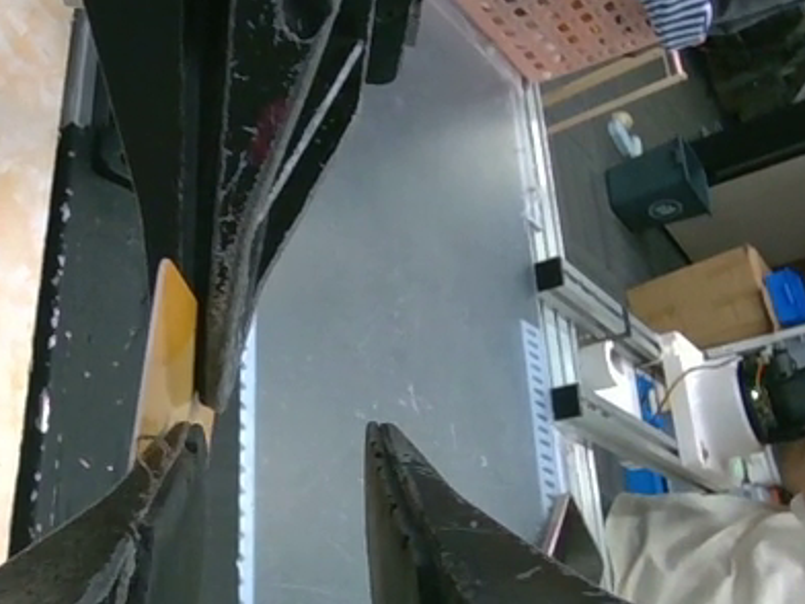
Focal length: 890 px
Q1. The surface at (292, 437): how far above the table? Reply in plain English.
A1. The surface at (292, 437) is 0 mm above the table.

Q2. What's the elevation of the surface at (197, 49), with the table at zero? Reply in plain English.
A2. Measured up from the table, the surface at (197, 49) is at 222 mm.

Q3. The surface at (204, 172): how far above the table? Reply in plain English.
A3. Measured up from the table, the surface at (204, 172) is at 212 mm.

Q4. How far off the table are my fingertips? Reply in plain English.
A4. To bring its tips level with the table, the hand must descend 212 mm.

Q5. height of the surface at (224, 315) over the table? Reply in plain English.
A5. Relative to the table, the height of the surface at (224, 315) is 201 mm.

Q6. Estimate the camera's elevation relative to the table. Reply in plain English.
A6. The lens's height over the table is 308 mm.

